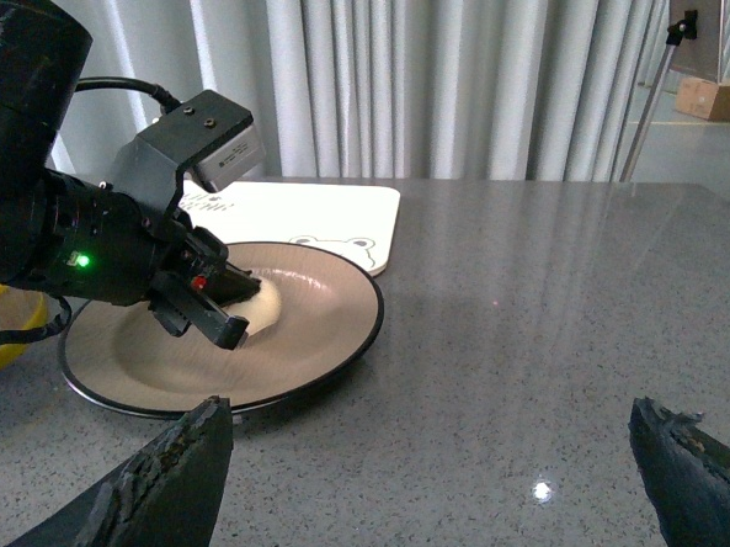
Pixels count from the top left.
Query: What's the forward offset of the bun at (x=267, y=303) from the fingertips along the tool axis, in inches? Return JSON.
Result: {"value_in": 8.9}
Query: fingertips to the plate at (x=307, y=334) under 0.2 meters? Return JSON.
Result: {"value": false}
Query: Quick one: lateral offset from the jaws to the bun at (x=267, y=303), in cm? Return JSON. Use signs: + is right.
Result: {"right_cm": -8.9}
